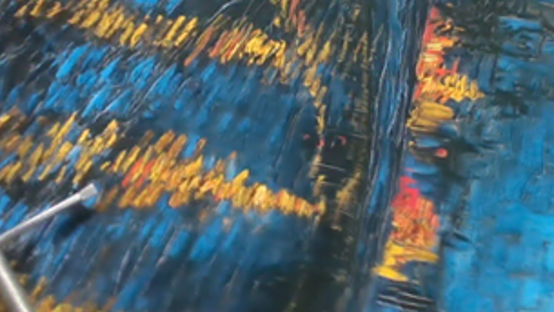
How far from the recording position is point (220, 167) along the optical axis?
24.57 inches

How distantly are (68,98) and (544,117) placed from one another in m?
0.38

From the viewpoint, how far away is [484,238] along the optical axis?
0.57 meters

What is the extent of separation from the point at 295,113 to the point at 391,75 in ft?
0.29

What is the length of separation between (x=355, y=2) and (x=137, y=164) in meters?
0.24

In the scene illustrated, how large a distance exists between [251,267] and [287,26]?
0.757 feet

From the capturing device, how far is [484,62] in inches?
26.29

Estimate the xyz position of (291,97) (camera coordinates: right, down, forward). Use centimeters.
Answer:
(1.2, -4.8, 65.9)

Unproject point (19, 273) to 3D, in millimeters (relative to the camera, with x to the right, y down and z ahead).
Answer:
(-176, 80, 585)

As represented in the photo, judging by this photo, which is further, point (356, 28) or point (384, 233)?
point (356, 28)

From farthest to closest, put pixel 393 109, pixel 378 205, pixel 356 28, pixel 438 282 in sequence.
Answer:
pixel 356 28 > pixel 393 109 > pixel 378 205 > pixel 438 282

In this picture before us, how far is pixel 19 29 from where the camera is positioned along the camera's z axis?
72.0 centimetres

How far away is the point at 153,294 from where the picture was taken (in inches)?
22.39

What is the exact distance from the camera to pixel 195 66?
685 millimetres

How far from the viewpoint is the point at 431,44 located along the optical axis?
683mm

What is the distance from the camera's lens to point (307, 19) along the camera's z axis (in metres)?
0.71

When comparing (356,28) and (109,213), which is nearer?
(109,213)

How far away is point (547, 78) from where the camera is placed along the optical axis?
0.65 m

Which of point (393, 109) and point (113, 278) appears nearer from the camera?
point (113, 278)

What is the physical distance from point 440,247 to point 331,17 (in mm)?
239

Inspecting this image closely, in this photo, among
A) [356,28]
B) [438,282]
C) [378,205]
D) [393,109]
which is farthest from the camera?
[356,28]

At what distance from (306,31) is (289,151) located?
0.414ft

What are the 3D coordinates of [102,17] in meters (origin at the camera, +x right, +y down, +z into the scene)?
(-0.150, -0.121, 0.723)
